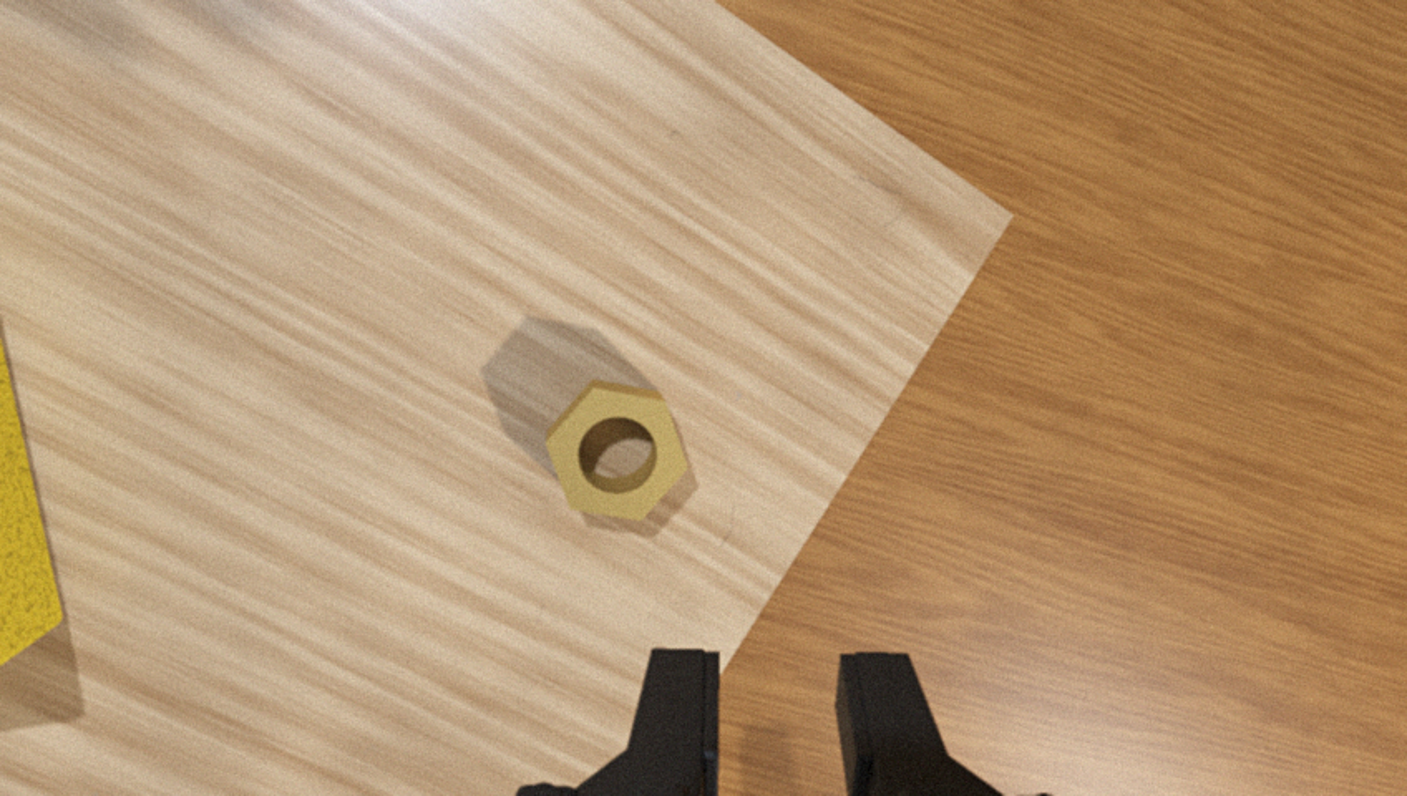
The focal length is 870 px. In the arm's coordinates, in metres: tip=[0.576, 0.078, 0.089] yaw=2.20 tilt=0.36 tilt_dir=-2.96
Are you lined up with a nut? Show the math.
Nut: pixel (624, 488)
Spot straight below the gripper: (691, 495)
Gap right in the picture ~ -0.019 m
Gap up in the picture ~ 0.006 m
Picture right, in the arm's axes = (cos(yaw), sin(yaw)) = (cos(2.20), sin(2.20)) = (-0.589, 0.808)
Picture up, in the arm's axes = (-sin(yaw), cos(yaw)) = (-0.808, -0.589)
Move = gap right * picture right + gap up * picture up = -0.019 * (-0.589, 0.808) + 0.006 * (-0.808, -0.589) = (0.006, -0.019) m
New position = tip + move = (0.576, 0.078) + (0.006, -0.019) = (0.582, 0.059) m
Length of the move = sqrt(0.006**2 + (-0.019)**2) = 0.01992 m
Lined up (within 0.02 m)? 0.01992 < 0.02, so yes
